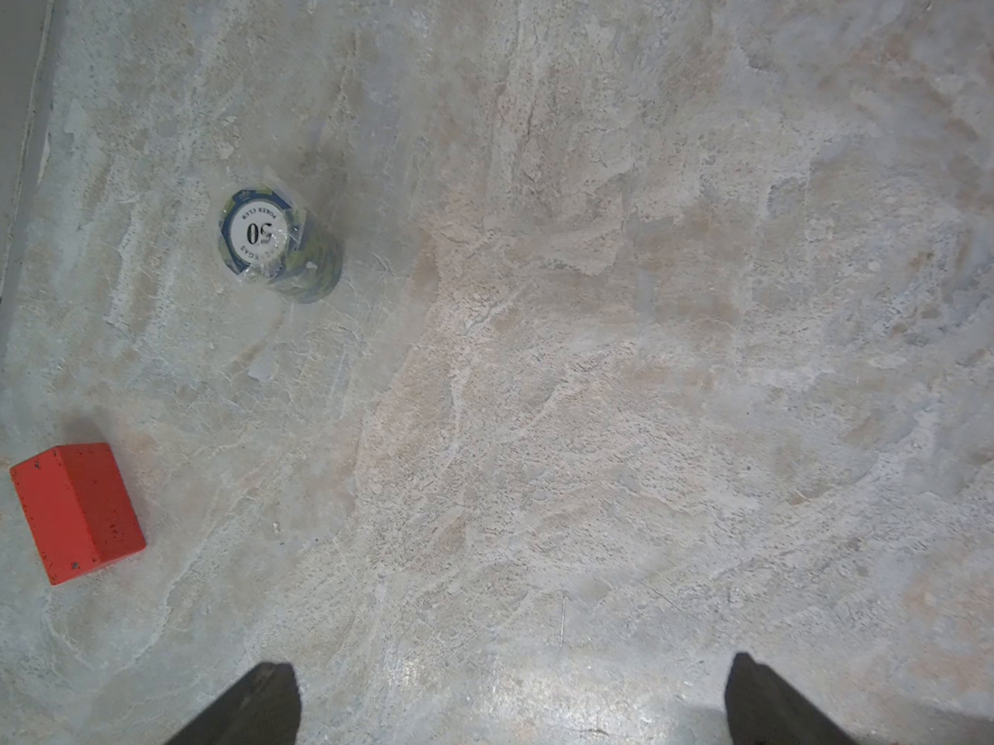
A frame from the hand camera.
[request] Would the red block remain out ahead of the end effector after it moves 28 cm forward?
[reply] no
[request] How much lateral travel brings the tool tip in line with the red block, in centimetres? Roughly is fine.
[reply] 21 cm to the left
